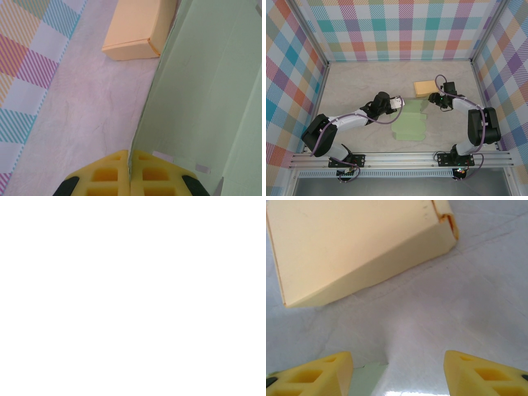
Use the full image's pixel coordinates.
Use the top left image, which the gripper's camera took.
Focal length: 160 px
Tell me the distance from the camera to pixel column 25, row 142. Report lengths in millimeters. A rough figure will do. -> About 474 mm.
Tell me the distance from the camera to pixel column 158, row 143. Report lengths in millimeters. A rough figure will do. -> About 97 mm.
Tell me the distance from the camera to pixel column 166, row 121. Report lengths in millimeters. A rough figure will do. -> About 99 mm.
